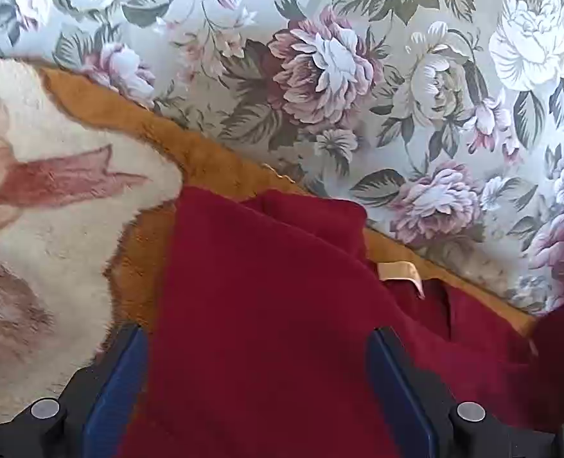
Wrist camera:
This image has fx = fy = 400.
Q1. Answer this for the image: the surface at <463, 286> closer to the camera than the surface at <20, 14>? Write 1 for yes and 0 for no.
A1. 0

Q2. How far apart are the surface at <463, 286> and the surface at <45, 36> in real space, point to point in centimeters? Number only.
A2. 42.7

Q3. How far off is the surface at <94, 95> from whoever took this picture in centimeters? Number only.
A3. 24.3

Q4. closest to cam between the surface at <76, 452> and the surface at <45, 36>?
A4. surface at <76, 452>

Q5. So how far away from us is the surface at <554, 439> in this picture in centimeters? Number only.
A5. 6.8

